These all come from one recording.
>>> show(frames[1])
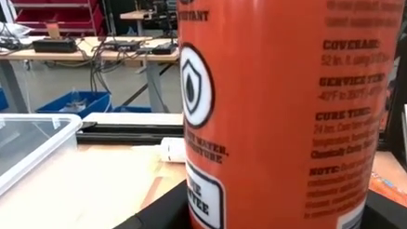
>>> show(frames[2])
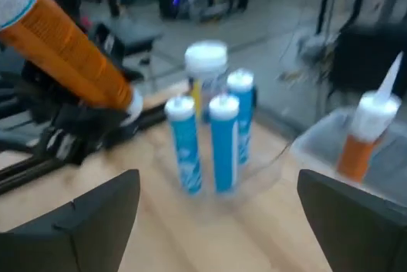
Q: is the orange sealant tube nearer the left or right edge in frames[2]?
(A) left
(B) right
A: A
